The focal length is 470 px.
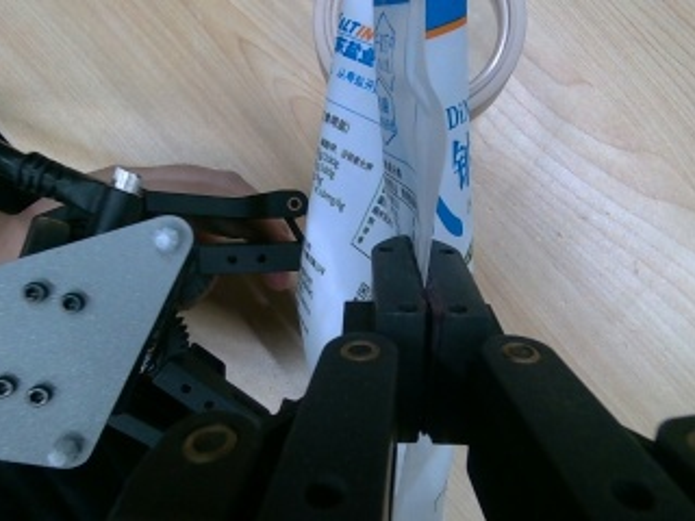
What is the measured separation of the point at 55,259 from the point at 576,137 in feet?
0.83

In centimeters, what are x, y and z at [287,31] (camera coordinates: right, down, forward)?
(-3.4, -13.1, 27.1)

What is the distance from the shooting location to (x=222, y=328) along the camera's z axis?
272mm

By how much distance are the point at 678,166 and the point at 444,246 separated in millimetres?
227

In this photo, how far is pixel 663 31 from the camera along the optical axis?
25.4 centimetres

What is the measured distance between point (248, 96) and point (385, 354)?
9.43 inches

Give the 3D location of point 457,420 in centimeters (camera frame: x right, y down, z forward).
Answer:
(1.9, 2.7, 8.0)

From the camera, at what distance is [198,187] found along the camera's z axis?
196 mm

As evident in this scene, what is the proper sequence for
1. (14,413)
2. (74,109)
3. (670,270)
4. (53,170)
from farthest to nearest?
(74,109) → (670,270) → (53,170) → (14,413)

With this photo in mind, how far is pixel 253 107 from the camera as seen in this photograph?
0.27 m

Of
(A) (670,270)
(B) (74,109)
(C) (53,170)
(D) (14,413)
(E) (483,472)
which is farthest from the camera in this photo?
(B) (74,109)

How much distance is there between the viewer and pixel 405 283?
0.278 ft

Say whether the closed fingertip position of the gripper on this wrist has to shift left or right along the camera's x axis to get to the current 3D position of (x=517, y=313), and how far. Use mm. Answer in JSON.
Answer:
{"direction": "right", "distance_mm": 80}

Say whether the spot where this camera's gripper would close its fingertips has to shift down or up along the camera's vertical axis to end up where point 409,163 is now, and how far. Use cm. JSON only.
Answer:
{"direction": "up", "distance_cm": 2.6}

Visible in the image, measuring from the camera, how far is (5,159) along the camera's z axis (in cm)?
14.0

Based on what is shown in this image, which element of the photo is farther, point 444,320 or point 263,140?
point 263,140

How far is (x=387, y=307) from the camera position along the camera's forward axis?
7.6 cm

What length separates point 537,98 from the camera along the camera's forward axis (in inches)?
10.20

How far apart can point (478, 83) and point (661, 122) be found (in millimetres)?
152

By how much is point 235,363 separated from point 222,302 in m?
0.04

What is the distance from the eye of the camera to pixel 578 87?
0.844 feet

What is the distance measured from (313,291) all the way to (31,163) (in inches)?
3.71

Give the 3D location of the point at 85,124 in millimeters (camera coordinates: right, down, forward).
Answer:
(-151, -79, 281)

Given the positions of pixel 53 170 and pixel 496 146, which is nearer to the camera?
pixel 53 170

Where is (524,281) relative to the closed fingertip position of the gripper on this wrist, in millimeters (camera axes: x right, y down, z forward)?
(84, 5, 147)

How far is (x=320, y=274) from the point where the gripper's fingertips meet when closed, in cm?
2.4

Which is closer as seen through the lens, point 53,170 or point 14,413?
point 14,413
